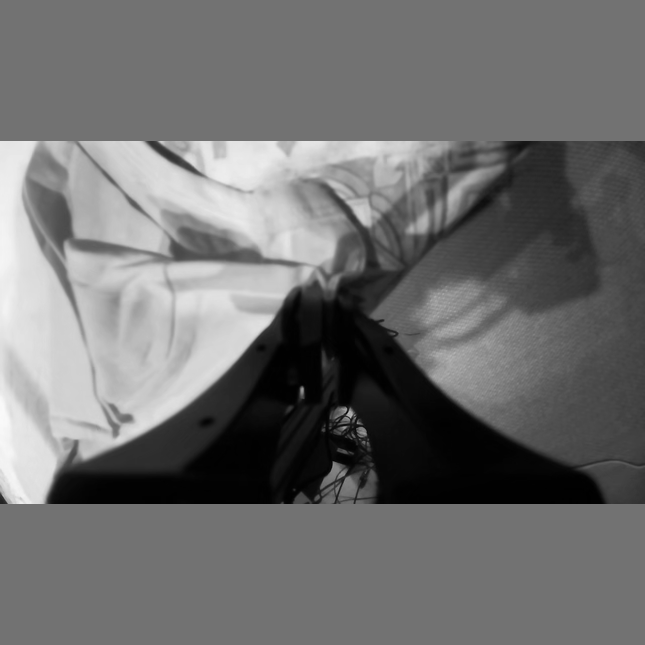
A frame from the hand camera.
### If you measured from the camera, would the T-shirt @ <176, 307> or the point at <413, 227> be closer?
point at <413, 227>

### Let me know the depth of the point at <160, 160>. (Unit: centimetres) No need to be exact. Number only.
13

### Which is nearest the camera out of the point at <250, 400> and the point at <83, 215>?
point at <250, 400>

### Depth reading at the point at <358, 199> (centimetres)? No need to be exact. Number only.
11

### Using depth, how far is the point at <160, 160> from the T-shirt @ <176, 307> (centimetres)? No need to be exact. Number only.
7

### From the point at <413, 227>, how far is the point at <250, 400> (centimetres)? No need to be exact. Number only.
8

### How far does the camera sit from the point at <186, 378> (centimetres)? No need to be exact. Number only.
15

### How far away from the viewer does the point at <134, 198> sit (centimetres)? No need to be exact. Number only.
14

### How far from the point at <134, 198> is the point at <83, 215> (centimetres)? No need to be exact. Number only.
4

